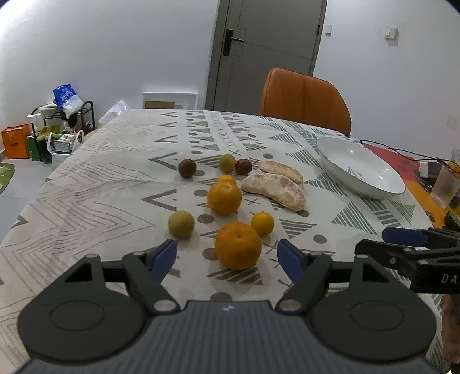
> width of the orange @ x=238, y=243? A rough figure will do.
4 cm.
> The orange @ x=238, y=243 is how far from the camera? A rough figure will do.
17 cm.
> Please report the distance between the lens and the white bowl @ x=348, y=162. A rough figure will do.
42 cm.
